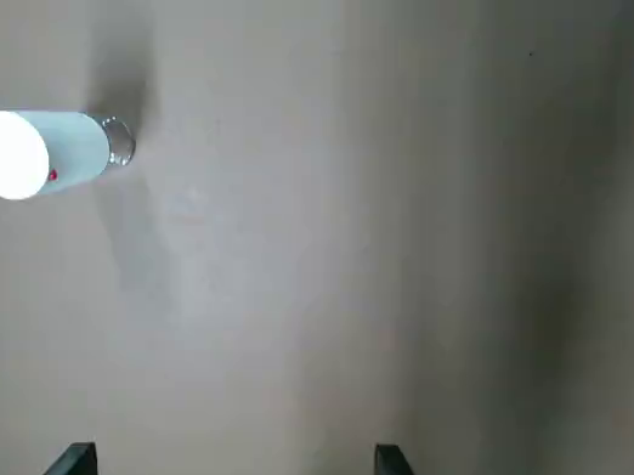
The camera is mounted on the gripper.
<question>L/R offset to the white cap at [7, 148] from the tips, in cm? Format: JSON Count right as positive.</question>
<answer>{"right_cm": -17.3}</answer>
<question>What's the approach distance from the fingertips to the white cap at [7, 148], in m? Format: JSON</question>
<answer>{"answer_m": 0.183}</answer>
